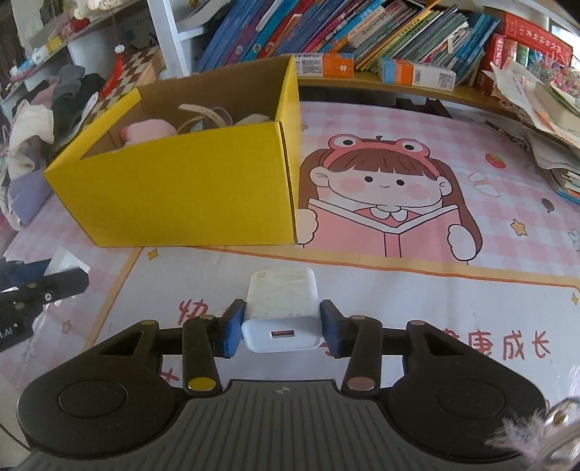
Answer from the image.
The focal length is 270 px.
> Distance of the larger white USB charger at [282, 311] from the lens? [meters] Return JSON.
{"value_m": 0.126}
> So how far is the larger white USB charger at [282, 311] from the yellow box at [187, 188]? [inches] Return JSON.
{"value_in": 4.6}
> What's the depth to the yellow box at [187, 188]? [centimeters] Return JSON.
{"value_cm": 18.6}
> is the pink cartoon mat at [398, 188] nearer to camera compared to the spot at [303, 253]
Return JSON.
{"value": false}
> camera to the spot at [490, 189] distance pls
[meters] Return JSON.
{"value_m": 0.257}
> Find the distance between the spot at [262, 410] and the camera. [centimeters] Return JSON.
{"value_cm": 4.6}
